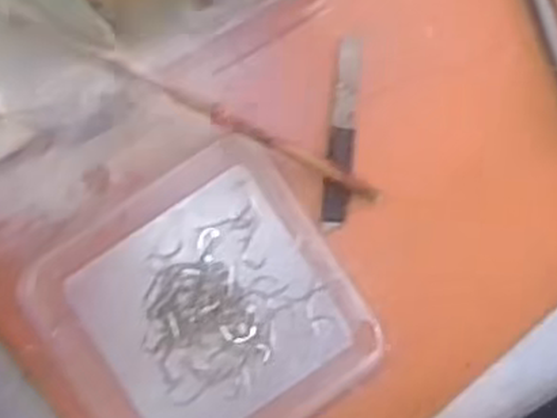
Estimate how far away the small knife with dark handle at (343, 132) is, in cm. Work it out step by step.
Opposite edges: (351, 36), (333, 228)
Real size: about 7.9 cm
Size in the image = sqrt((351 - 333)^2 + (228 - 36)^2) = 193 px
Focal length: about 870 px
Distance from the camera = focal length * real size / size in the image = 870 * 7.9 / 193 = 35.6 cm
